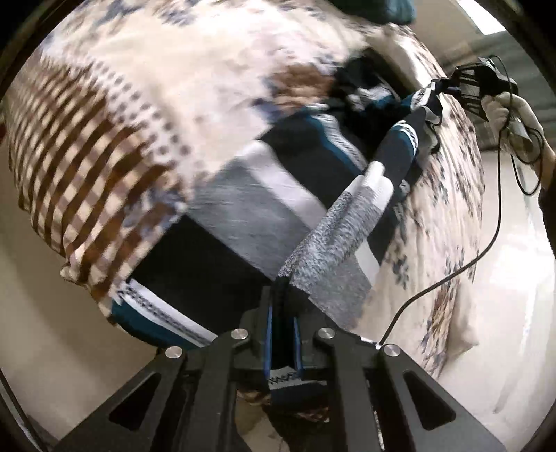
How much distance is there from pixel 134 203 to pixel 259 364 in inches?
6.98

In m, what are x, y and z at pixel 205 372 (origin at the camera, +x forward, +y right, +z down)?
(0.053, -0.024, 0.044)

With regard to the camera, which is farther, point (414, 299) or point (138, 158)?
point (414, 299)

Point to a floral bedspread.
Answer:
(167,70)

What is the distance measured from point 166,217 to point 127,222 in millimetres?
39

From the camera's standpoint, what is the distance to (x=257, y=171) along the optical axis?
0.21m

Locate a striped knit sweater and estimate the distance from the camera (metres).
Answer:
[250,209], 0.209 metres

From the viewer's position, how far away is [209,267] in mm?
191

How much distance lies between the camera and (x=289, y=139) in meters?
0.23

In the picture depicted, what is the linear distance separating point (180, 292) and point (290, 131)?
213 mm

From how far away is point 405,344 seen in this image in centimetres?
38.5

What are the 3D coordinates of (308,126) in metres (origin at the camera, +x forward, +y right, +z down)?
(0.241, 0.033, -0.135)

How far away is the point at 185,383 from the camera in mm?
54

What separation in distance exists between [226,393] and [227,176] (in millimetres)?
189

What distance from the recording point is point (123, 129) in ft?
0.49

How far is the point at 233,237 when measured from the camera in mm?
202

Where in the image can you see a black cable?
(484, 252)

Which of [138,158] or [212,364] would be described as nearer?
[212,364]

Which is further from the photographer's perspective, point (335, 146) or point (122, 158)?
point (335, 146)

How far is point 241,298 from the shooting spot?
0.20 meters
